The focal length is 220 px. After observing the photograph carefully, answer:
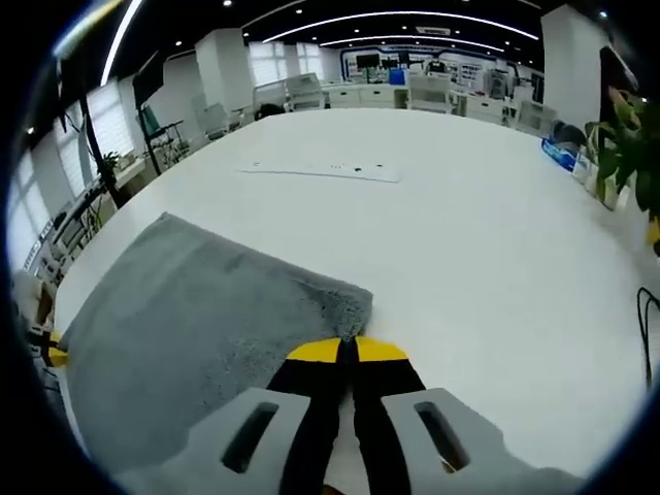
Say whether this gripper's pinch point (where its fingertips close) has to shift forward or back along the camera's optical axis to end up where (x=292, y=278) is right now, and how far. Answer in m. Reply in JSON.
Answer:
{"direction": "forward", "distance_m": 0.033}

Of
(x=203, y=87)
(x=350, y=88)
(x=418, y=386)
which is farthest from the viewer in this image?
(x=203, y=87)

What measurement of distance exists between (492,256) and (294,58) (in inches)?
261.21

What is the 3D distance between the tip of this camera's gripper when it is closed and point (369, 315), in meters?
0.01

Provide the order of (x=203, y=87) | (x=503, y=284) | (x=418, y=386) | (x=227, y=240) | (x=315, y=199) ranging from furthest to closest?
(x=203, y=87) > (x=315, y=199) > (x=227, y=240) > (x=503, y=284) > (x=418, y=386)

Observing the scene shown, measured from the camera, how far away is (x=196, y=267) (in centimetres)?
18.1

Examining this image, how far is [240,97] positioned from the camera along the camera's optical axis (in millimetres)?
3272

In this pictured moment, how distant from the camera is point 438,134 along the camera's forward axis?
0.42 metres

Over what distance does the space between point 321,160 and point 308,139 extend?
0.485 feet

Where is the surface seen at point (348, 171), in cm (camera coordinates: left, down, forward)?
(-1.0, -9.8, 30.0)

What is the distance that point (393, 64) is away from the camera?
4107mm

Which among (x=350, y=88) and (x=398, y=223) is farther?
(x=350, y=88)

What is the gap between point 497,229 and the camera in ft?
0.60

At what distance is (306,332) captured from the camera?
0.13 meters

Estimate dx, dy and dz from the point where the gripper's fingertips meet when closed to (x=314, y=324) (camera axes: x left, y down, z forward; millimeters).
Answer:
(28, -3, 2)

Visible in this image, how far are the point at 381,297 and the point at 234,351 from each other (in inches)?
4.21

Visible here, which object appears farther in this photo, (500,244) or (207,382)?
(500,244)

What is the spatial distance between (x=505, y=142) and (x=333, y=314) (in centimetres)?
58.6

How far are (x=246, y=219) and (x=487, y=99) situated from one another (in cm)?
252.5

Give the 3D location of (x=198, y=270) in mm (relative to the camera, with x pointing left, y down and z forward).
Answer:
(137, 29, 177)

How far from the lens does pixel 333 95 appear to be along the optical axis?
2258 mm

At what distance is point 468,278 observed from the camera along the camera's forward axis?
148 millimetres

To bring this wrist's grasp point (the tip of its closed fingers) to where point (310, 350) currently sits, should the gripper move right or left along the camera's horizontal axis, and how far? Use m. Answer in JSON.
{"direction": "left", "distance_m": 0.026}

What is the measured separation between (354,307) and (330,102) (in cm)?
281.9

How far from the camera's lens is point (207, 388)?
0.310ft

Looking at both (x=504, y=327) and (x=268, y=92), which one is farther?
(x=268, y=92)

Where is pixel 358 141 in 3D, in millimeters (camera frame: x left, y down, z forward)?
(-34, -196, 403)
